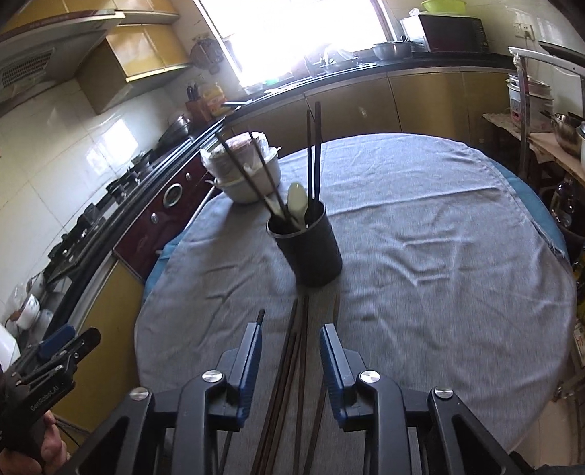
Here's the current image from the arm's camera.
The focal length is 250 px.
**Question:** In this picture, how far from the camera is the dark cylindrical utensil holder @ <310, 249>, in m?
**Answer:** 0.307 metres

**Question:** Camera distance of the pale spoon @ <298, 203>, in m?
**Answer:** 0.339 metres

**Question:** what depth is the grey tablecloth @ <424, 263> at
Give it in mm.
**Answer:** 306 millimetres

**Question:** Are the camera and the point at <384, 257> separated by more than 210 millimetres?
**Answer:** Yes

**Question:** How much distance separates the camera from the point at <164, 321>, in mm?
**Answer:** 422 millimetres

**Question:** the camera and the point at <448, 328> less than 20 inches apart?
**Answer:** Yes

